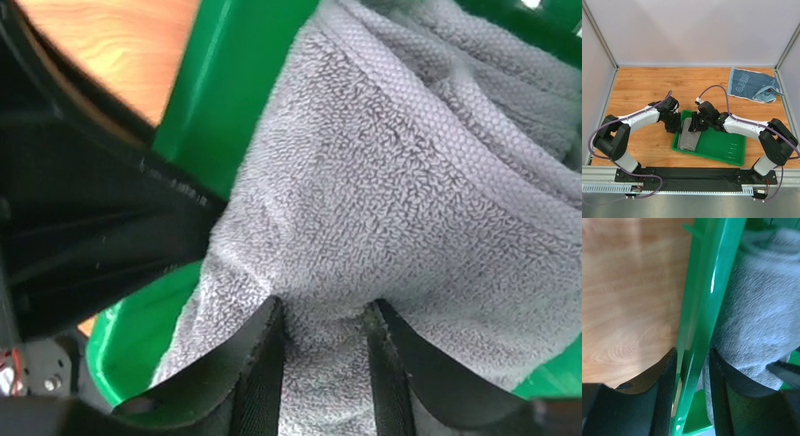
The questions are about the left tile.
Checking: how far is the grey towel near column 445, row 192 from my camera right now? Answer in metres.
0.119 m
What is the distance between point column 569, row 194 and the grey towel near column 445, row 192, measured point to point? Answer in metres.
0.028 m
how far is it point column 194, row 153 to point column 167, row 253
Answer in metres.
0.033 m
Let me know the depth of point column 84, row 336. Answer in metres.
0.362 m
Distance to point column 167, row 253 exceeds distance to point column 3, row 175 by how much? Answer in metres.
0.044 m
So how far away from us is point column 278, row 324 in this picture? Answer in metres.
0.128 m
